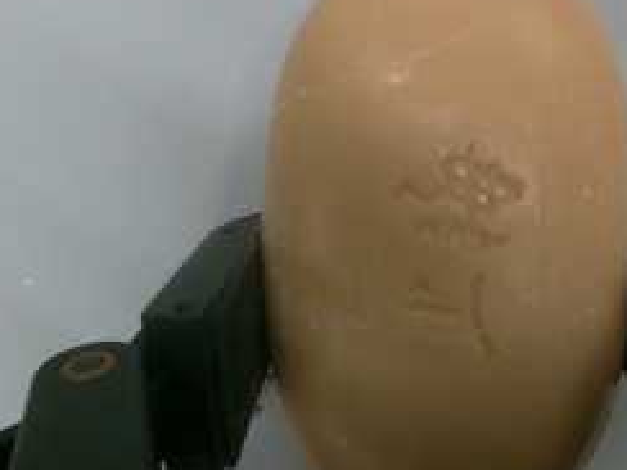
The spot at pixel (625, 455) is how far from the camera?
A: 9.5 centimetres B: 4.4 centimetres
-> A
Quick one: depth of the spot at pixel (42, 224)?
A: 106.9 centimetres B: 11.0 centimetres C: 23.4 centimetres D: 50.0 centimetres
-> B
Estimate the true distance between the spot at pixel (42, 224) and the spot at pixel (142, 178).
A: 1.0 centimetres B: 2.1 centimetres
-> B
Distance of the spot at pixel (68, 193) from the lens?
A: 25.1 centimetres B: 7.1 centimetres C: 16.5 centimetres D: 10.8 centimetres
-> D
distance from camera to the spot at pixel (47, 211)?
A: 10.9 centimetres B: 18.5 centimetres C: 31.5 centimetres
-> A
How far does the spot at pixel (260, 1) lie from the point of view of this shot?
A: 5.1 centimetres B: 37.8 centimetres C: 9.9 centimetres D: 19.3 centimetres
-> C
